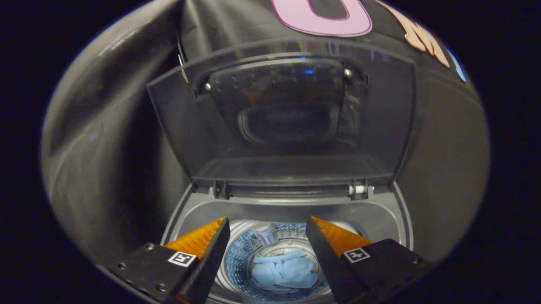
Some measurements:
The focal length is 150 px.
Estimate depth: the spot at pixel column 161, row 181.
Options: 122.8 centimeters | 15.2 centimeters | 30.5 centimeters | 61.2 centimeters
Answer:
30.5 centimeters
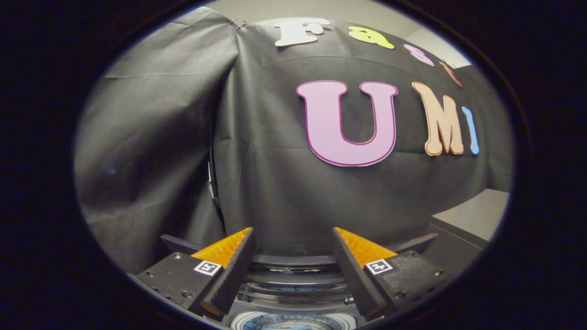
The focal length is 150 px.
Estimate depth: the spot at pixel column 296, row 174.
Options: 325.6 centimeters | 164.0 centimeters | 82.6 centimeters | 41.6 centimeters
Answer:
41.6 centimeters
